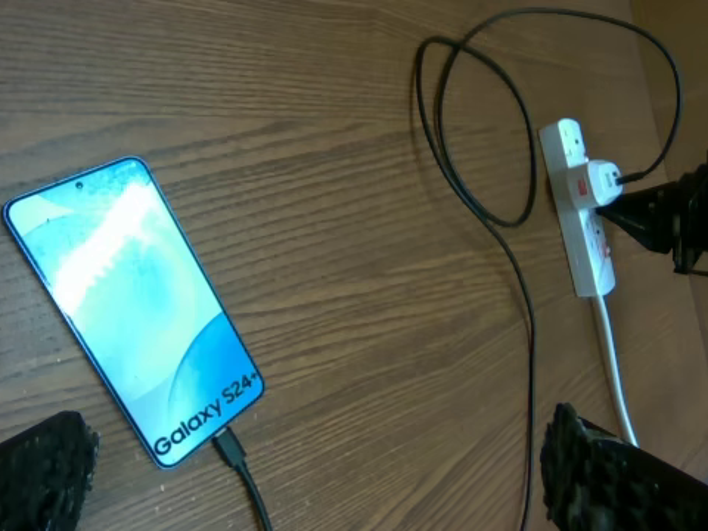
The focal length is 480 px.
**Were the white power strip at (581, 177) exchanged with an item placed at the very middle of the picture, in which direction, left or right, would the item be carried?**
Right.

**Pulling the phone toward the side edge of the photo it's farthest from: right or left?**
Right.

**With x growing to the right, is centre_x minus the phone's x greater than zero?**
Yes.

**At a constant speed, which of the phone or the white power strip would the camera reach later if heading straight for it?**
The white power strip.

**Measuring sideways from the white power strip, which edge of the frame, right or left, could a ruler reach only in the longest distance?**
Left.

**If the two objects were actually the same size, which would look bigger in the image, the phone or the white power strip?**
The phone.

